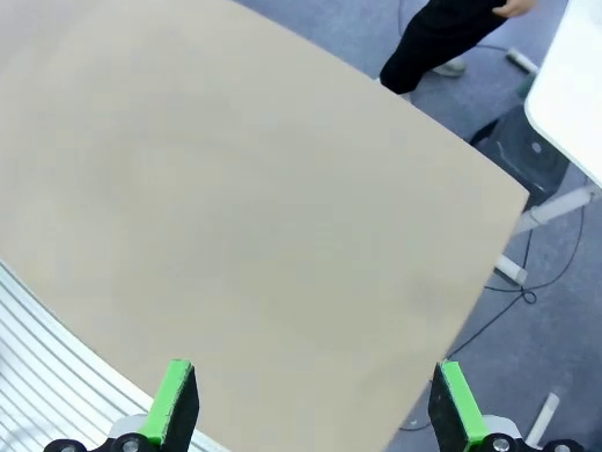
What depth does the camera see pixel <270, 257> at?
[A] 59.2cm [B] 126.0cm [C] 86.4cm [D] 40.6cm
[A] 59.2cm
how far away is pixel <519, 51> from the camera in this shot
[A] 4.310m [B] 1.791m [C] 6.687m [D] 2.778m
[B] 1.791m
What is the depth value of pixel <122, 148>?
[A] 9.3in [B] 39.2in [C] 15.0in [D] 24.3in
[D] 24.3in
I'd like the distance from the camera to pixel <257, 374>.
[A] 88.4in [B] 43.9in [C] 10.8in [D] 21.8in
[D] 21.8in
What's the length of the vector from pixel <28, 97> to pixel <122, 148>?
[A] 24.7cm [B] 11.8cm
[A] 24.7cm
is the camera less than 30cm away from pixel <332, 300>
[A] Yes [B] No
[B] No
